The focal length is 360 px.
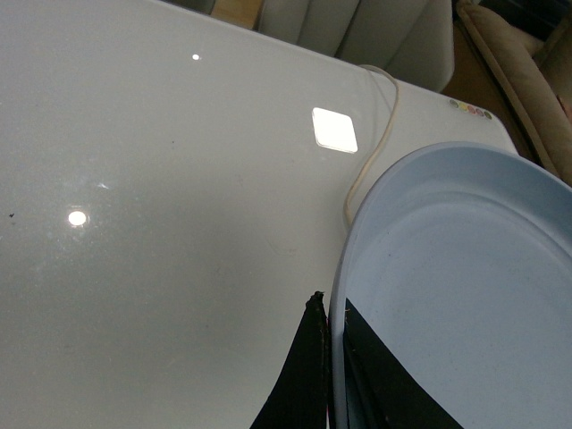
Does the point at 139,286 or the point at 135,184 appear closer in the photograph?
the point at 139,286

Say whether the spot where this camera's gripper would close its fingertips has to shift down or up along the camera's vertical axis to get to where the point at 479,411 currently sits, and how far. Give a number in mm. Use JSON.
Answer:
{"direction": "down", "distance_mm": 43}

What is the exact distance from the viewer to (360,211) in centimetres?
10.0

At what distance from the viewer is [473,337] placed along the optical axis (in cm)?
13.2

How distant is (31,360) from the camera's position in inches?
10.68

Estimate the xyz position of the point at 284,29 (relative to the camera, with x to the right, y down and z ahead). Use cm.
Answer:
(-0.4, -37.3, 69.7)

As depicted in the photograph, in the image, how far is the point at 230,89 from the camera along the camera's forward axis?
0.510 metres

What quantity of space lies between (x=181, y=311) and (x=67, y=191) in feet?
0.528

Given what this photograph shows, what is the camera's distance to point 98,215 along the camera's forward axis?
344 mm

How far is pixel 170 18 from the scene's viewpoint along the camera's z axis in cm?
53.2

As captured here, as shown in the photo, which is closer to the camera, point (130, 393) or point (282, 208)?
point (130, 393)

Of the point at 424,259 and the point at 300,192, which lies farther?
the point at 300,192

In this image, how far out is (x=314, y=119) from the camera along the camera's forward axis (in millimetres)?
553

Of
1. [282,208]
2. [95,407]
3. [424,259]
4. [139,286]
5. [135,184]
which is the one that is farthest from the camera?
[282,208]

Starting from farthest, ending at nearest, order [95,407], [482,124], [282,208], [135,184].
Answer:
[482,124] → [282,208] → [135,184] → [95,407]

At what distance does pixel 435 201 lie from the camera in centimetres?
15.5

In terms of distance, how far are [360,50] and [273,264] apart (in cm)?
64.0

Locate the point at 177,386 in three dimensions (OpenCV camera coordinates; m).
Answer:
(-0.094, 0.144, 0.305)

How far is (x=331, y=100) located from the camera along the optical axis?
0.595m

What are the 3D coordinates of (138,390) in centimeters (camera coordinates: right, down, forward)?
(-12.2, 14.1, 29.2)

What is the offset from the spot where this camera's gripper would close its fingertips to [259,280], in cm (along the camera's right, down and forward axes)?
(-3.8, 4.4, 28.2)

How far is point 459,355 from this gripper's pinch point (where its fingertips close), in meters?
0.065

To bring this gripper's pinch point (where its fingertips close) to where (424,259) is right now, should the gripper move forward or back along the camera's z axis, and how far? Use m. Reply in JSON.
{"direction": "forward", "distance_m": 0.040}

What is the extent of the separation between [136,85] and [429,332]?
1.476 feet

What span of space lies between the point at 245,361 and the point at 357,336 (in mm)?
285

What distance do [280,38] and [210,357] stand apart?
61.3 centimetres

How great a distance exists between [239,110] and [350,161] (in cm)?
18.0
